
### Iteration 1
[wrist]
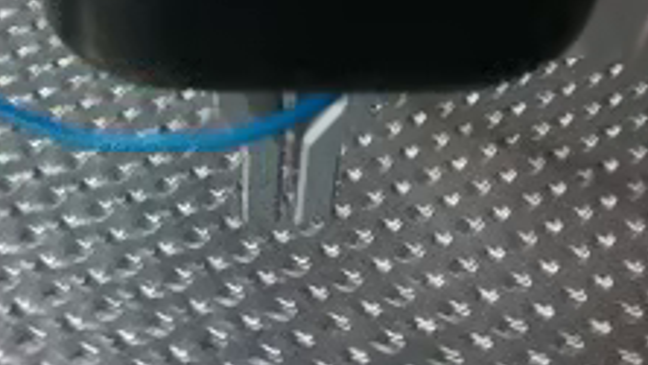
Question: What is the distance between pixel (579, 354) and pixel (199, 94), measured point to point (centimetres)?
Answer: Roughly 18.4 centimetres in a straight line.

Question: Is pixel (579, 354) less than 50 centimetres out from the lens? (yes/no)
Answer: yes

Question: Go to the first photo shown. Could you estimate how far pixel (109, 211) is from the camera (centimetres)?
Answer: Approximately 34.5 centimetres.


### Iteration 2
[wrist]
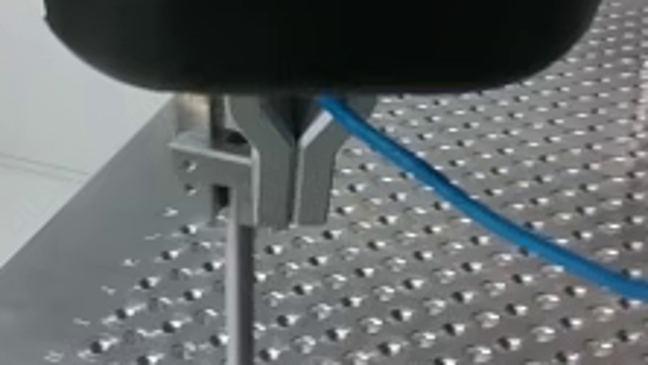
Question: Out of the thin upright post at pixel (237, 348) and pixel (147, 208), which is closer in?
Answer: It's the thin upright post at pixel (237, 348).


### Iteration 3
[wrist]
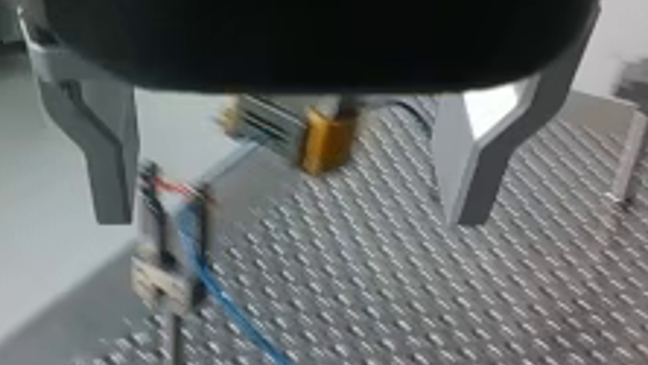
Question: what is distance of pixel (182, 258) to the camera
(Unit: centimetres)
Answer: Close to 36.5 centimetres.

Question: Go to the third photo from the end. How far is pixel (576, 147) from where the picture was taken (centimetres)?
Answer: Approximately 39.3 centimetres.

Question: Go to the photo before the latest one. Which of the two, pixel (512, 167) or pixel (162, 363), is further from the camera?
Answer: The farther one is pixel (512, 167).

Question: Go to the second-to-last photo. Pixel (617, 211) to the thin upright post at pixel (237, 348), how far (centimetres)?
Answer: About 23.2 centimetres, straight-line.

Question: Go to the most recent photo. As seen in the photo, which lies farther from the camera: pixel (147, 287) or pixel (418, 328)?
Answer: Pixel (418, 328) is further.

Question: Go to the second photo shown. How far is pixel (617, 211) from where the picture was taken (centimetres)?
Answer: Maybe 42.4 centimetres.

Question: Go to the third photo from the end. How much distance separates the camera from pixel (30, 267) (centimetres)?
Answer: The depth is 32.3 centimetres.

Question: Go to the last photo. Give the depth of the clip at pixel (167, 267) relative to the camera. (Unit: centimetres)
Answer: Estimated at 36.8 centimetres.

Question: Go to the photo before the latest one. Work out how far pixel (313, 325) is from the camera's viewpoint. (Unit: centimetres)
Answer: About 34.7 centimetres.

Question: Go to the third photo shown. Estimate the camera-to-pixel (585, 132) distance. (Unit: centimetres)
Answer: Roughly 75.4 centimetres.

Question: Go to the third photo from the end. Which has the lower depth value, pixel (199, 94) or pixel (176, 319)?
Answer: Should be pixel (176, 319).

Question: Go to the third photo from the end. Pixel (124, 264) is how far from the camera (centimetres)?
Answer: 33.0 centimetres from the camera.

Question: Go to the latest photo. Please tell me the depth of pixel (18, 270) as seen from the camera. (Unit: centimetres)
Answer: 164.9 centimetres from the camera.

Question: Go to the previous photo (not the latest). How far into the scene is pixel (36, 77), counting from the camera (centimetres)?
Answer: Estimated at 156.0 centimetres.

